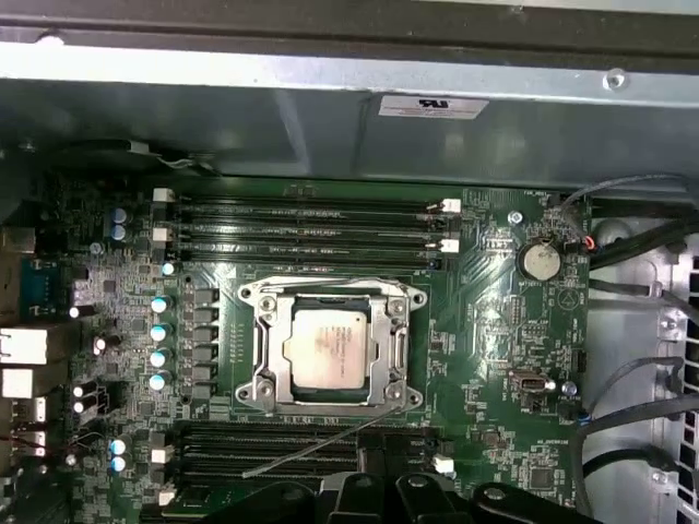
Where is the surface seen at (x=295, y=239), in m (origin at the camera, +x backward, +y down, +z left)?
(-0.233, -0.016, 0.028)

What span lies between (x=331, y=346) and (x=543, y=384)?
0.11m

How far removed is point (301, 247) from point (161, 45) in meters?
0.15

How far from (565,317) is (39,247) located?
0.912 feet

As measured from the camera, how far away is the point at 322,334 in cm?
22.9

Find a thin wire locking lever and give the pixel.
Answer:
[311,448]

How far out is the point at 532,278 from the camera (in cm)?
23.7

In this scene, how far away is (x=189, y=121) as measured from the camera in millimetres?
159

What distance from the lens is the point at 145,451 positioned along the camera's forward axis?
236mm

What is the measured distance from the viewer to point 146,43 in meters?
0.09

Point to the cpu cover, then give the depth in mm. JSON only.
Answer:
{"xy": [384, 329], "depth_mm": 231}

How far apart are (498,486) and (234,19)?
0.12 metres

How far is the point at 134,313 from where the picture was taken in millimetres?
235

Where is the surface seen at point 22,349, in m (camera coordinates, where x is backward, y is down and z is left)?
(-0.205, 0.039, 0.156)

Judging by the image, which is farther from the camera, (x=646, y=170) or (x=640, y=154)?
(x=646, y=170)

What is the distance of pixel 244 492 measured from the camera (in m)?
0.23

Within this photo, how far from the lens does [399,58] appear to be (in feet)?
0.29

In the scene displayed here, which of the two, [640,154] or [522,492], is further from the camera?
[640,154]

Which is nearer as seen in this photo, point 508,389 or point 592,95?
point 592,95
